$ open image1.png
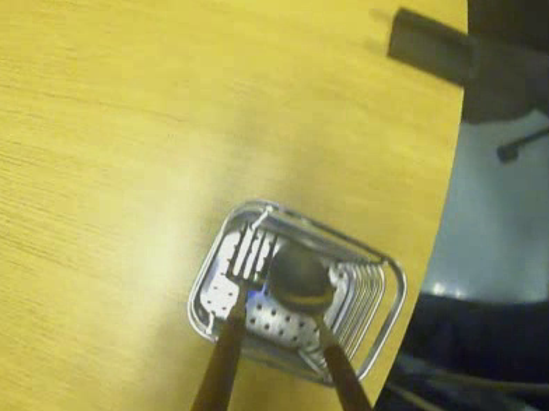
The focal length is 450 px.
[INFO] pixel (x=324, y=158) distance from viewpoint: 32.7 cm
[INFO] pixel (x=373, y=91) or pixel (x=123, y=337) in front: pixel (x=123, y=337)
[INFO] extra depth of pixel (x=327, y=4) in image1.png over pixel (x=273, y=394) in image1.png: 7.9 cm
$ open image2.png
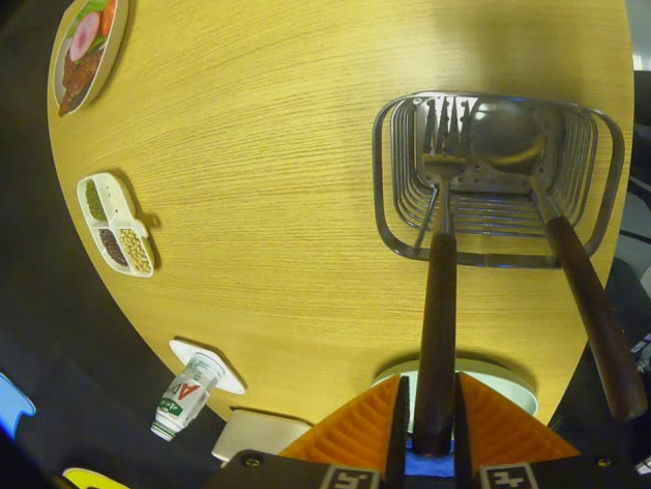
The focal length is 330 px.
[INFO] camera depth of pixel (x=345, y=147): 23.6 cm
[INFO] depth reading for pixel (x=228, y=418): 63.7 cm
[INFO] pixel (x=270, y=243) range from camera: 31.3 cm
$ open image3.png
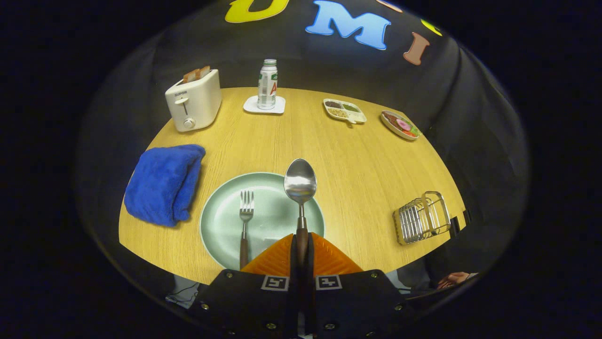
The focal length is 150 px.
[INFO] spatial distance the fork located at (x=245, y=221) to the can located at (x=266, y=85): 39.8 cm
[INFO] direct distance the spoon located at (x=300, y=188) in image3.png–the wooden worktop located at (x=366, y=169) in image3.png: 25.5 cm
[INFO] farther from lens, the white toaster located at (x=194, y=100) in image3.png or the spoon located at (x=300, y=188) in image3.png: the white toaster
